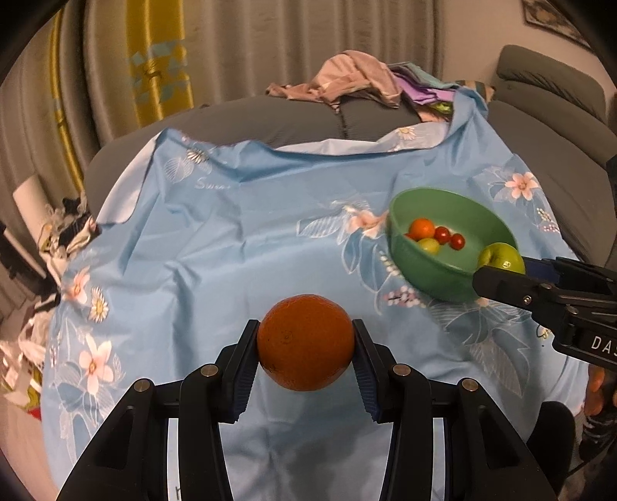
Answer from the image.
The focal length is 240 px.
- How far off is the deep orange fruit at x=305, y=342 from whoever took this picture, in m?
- 0.091 meters.
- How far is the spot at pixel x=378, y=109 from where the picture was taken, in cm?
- 57.4 centimeters.
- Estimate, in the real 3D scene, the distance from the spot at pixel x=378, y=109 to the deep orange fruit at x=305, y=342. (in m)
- 0.720 meters.
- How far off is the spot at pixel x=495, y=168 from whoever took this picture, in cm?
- 52.5 centimeters.
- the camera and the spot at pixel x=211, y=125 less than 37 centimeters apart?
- No.
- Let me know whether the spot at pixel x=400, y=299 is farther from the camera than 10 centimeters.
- Yes.
